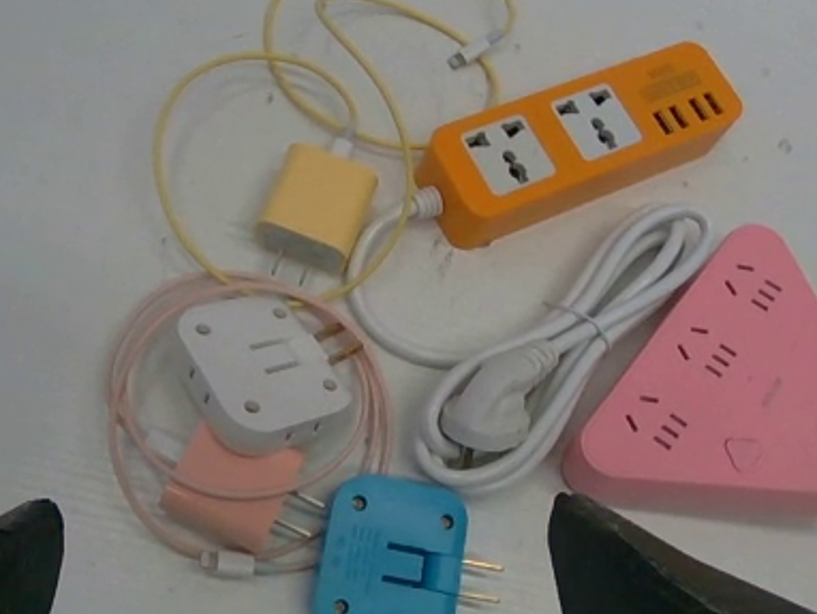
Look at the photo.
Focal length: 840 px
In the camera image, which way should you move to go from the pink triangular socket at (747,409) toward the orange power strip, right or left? left
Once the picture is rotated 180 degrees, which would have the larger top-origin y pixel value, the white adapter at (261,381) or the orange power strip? the orange power strip
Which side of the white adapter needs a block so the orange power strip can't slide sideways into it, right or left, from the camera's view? right
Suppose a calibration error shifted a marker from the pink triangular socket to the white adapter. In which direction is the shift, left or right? left
